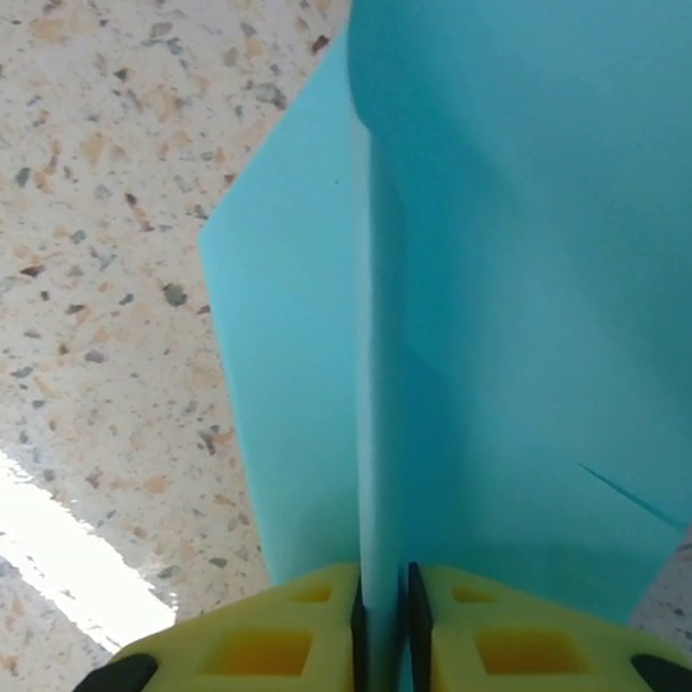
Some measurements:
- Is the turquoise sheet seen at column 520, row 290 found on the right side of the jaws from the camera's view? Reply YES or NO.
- YES
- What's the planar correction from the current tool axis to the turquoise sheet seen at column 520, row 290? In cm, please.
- right: 2 cm and up: 4 cm
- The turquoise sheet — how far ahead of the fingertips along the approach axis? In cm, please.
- 3 cm
